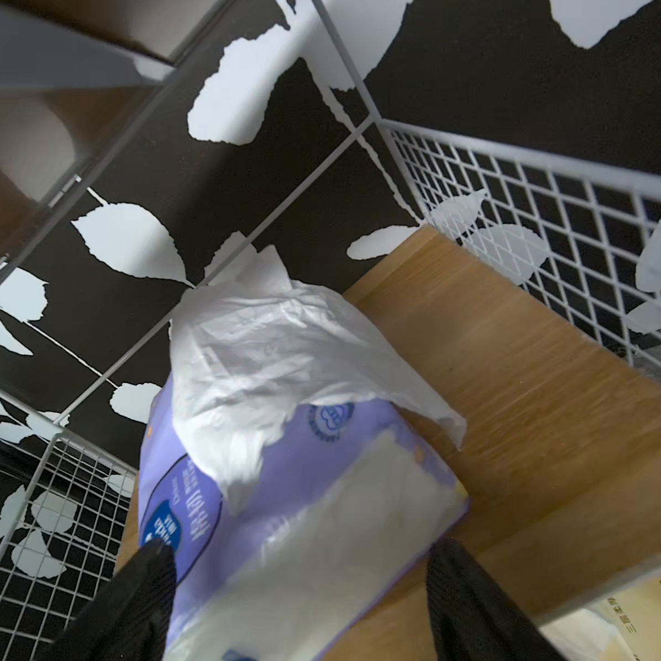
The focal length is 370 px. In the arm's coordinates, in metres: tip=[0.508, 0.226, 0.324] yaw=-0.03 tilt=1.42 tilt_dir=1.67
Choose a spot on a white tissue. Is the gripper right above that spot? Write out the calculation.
White tissue: pixel (258, 326)
Going straight down, the gripper lands at: (395, 613)
Error right in the picture: about -0.001 m
Error up in the picture: about 0.068 m
Picture right, in the arm's axes = (cos(yaw), sin(yaw)) = (cos(-0.03), sin(-0.03)) = (1.000, -0.030)
Picture up, in the arm's axes = (-sin(yaw), cos(yaw)) = (0.030, 1.000)
Move = error right * picture right + error up * picture up = -0.001 * (1.000, -0.030) + 0.068 * (0.030, 1.000) = (0.001, 0.068) m
New position = tip + move = (0.508, 0.226) + (0.001, 0.068) = (0.509, 0.294) m
Distance to move = sqrt(0.001^2 + 0.068^2) = 0.068 m
Lined up (within 0.02 m)? 0.068 >= 0.02, so no
